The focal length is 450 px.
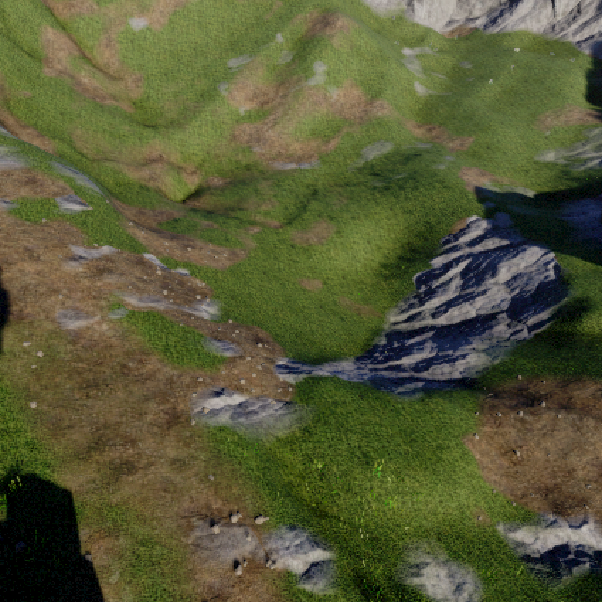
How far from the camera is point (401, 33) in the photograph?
212ft

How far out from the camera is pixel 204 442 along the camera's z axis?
56.0ft

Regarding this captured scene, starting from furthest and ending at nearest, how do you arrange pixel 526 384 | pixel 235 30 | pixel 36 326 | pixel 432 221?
1. pixel 235 30
2. pixel 432 221
3. pixel 526 384
4. pixel 36 326

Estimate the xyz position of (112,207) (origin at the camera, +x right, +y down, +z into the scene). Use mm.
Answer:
(-12478, -6076, 29416)

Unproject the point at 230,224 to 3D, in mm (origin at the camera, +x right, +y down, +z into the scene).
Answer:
(-5856, -6070, 36699)

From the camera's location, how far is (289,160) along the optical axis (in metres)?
47.2

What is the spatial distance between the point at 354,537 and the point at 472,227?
1140 inches

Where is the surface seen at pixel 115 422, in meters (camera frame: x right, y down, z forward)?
(-7.13, 4.67, 16.59)

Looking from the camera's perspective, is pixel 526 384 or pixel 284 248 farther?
pixel 284 248

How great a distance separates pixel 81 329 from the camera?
1983 centimetres

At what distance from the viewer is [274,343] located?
25765 millimetres

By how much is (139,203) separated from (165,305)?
1653 centimetres

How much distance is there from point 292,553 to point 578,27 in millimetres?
74038

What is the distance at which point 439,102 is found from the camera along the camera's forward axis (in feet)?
186

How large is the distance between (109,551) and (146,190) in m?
32.0

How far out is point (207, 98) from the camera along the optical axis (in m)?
49.0

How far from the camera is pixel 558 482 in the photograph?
66.3ft

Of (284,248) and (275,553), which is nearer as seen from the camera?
(275,553)

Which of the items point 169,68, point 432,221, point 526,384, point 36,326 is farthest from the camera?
point 169,68

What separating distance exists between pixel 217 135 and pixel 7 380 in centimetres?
3716

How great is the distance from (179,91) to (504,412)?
4486cm

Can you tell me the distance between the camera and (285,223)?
38.7 metres

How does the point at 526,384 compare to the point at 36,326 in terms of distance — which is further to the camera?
the point at 526,384
